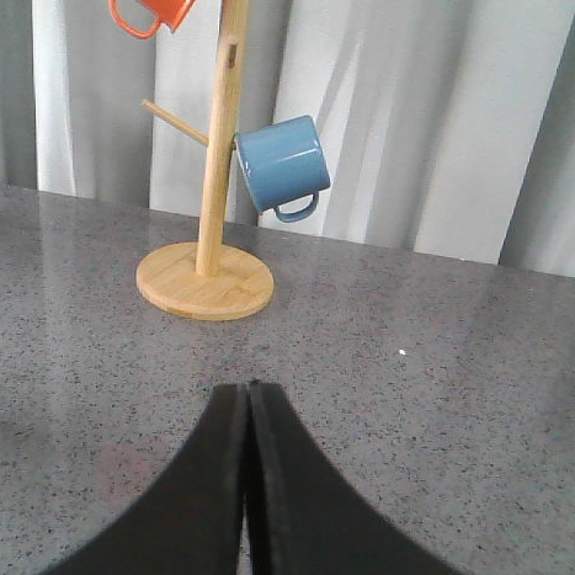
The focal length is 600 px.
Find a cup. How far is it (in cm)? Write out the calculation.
Position in the image: (281, 156)
Edge pixels: (246, 183), (324, 162)
Apparent size = √((324 - 246)² + (183 - 162)²) = 81 px
Real size ≈ 6.8 cm
Distance = focal length · real size / apparent size = 600 · 6.8 / 81 = 50.4 cm
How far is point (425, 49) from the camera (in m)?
0.601
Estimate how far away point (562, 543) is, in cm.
36.6
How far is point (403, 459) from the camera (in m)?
0.410
